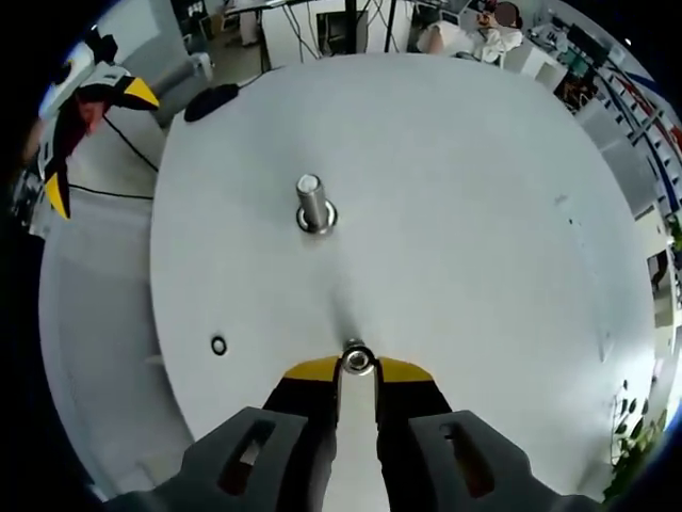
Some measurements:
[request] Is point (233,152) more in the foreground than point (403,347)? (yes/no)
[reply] No
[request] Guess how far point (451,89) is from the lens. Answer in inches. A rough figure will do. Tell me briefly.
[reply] Estimated at 12 in.
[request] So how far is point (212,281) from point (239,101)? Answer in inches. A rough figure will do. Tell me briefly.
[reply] Around 12 in.
